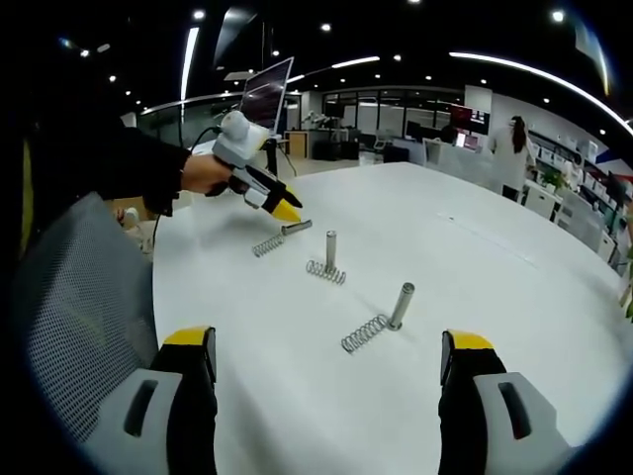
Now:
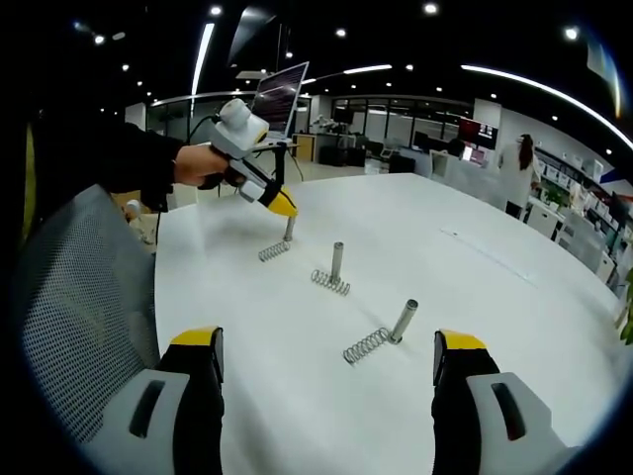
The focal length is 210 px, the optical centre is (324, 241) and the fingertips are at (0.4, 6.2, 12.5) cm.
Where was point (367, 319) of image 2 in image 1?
[364, 306]
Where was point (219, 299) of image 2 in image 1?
[215, 297]
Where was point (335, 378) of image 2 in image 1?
[334, 368]
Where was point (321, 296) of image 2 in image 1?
[317, 287]
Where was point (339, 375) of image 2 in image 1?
[338, 364]
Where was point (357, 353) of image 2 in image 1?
[356, 342]
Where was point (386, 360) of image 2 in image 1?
[385, 347]
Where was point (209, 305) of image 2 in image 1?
[206, 304]
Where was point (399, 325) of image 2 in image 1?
[397, 310]
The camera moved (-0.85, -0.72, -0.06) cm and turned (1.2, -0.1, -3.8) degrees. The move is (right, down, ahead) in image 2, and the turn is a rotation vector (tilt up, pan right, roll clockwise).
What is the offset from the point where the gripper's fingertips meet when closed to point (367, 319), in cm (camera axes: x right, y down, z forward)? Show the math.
Match in image 1: (364, 306)
Lens distortion: small
With the camera's turn undone = (364, 306) rotated by (-1.2, 0.1, 3.8) degrees = (360, 313)
Disparity in x = 360 - 367 = -7 px, too small to triangulate
Estimated depth ≈ 22.6 cm
Right of the camera ≈ 4.9 cm
Down from the camera ≈ 8.9 cm
Offset = (right, down, depth) - fingertips = (4.9, 8.9, 22.6) - (0.4, 6.2, 12.5) = (4.5, 2.7, 10.1) cm
Between the fingers? no
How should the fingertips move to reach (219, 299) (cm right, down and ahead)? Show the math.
Match in image 1: (215, 297)
Lens distortion: too large to triangulate
Estimated depth ≈ 23.2 cm
Right of the camera ≈ -13.2 cm
Down from the camera ≈ 7.2 cm
Offset = (right, down, depth) - fingertips = (-13.2, 7.2, 23.2) - (0.4, 6.2, 12.5) = (-13.6, 1.0, 10.7) cm
Between the fingers? no
